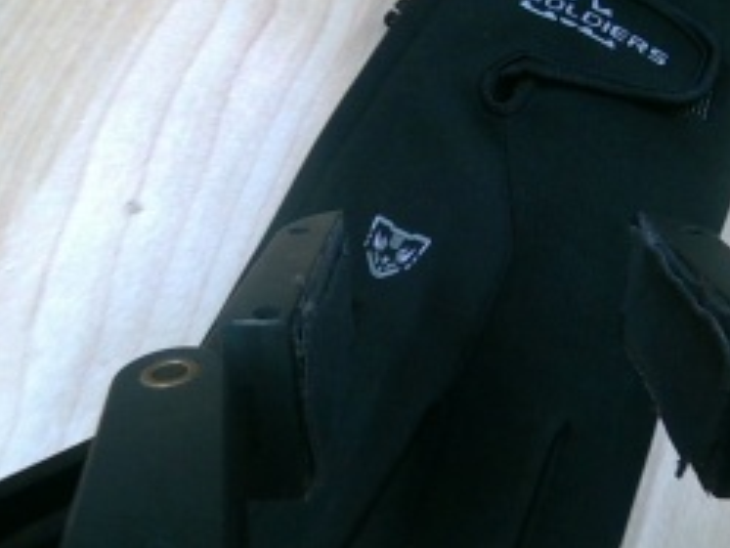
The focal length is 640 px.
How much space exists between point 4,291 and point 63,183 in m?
0.032

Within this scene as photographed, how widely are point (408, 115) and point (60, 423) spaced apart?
11.1cm

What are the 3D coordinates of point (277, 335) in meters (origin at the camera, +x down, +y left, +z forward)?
(0.007, 0.010, 0.078)

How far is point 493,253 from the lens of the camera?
0.142 m

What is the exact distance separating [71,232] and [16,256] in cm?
1.4

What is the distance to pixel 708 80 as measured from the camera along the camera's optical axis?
15.0 centimetres

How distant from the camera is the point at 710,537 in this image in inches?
5.77

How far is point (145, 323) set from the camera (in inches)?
6.64

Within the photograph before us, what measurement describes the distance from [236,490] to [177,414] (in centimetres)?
1.1

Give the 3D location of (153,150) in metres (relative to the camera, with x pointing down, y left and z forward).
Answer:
(-0.034, 0.057, 0.183)

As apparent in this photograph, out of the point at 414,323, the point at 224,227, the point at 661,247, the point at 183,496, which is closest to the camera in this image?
the point at 183,496

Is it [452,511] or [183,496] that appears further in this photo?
[452,511]

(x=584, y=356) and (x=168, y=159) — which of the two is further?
(x=168, y=159)

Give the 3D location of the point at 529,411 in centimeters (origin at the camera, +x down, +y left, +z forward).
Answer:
(3.2, -3.8, 14.4)

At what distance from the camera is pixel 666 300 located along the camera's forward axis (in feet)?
0.289

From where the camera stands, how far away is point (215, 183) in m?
0.179

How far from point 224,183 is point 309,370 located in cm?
10.7

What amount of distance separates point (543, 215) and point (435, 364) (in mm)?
43

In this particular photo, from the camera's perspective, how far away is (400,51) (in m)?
0.156

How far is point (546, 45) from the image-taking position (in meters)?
0.152

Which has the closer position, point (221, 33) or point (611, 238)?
point (611, 238)

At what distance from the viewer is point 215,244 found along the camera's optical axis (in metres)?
0.174

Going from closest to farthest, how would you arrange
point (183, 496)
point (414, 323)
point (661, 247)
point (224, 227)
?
1. point (183, 496)
2. point (661, 247)
3. point (414, 323)
4. point (224, 227)
